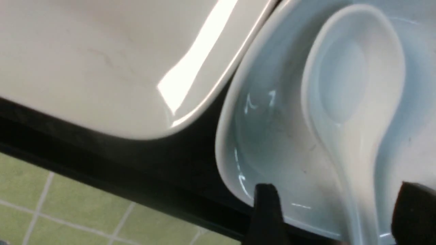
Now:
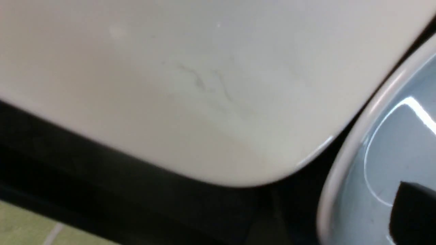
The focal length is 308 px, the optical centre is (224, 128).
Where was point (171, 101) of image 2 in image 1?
[88, 78]
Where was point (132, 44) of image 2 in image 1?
[53, 37]
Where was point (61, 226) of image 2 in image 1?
[53, 173]
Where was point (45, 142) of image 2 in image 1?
[24, 111]
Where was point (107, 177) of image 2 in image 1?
[72, 136]
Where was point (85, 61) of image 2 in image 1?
[23, 53]
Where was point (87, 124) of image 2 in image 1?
[28, 98]
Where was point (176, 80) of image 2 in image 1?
[90, 61]
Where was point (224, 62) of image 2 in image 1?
[125, 44]
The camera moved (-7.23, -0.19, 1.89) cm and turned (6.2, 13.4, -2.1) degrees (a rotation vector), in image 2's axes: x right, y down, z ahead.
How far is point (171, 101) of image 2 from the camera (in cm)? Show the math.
In image 1: (88, 78)
Lens distortion: small
Corrected for the turn = (88, 78) rotated by (-6.2, -13.4, 2.1) degrees = (-6, 100)
Disparity in x = -6 - 171 = -177 px
Pixels from centre = -6 - 224 = -230 px
Depth = (focal length * move right - pixels from centre * move ahead) / disparity = (308 * (-7.23) - (-230) * 1.89) / (-177) = (-2226.84 - (-434.7)) / (-177) = -1792.14 / (-177) = 10.1 cm
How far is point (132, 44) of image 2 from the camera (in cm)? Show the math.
In image 1: (53, 37)
Lens distortion: small
Corrected for the turn = (53, 37) rotated by (-6.2, -13.4, 2.1) degrees = (-46, 51)
Disparity in x = -46 - 132 = -178 px
Pixels from centre = -46 - 224 = -270 px
Depth = (focal length * move right - pixels from centre * move ahead) / disparity = (308 * (-7.23) - (-270) * 1.89) / (-178) = (-2226.84 - (-510.3)) / (-178) = -1716.54 / (-178) = 9.6 cm
